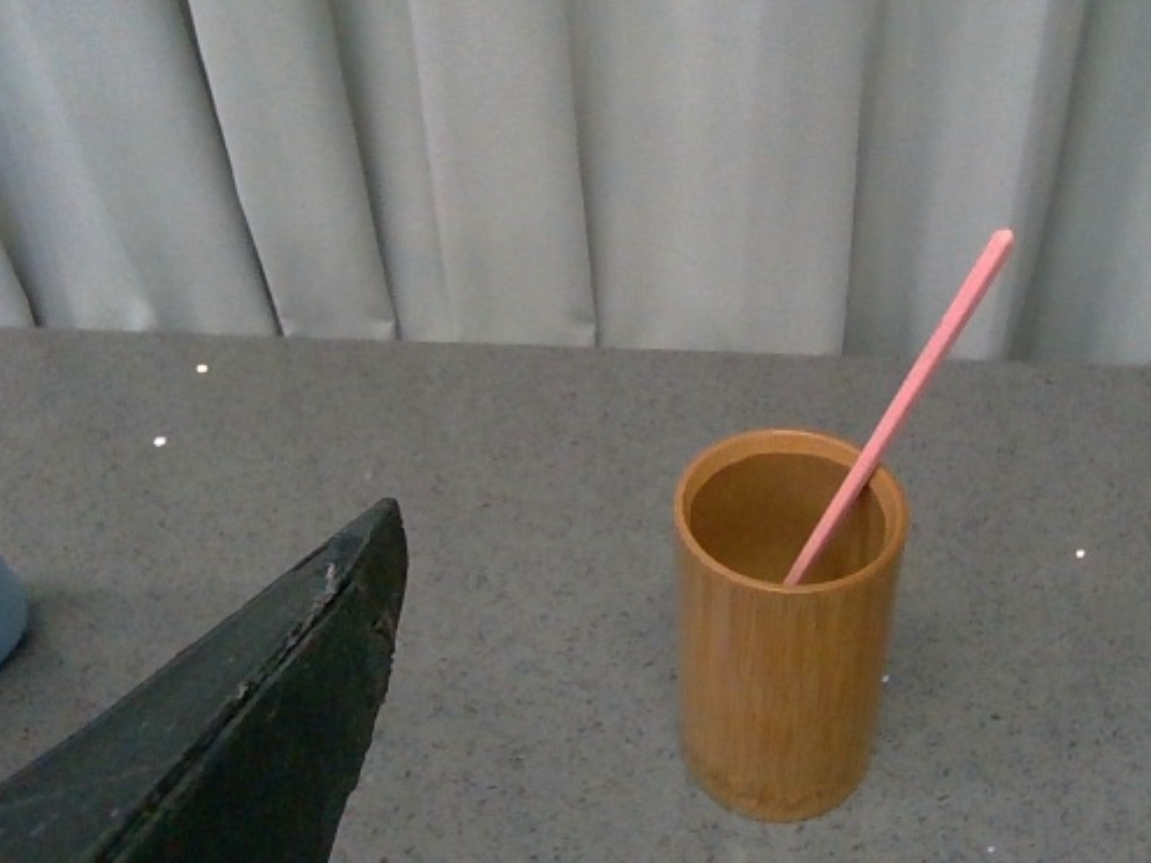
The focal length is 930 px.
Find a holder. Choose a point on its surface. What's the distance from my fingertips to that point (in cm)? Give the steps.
Where the fingertips would meet: pixel (763, 523), depth: about 10.0 cm
Holder: pixel (789, 640), depth: about 30.1 cm
Forward = object depth - fingertip depth = 30.1 - 10.0 = 20.1 cm
Right of the fingertips: about 2.4 cm
Down from the fingertips: about 8.3 cm
Distance = sqrt(forward^2 + right^2 + down^2) = sqrt(20.1^2 + 2.4^2 + 8.3^2) = 21.9 cm
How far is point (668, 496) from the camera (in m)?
0.51
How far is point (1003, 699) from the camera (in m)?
0.40
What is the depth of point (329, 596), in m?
0.08
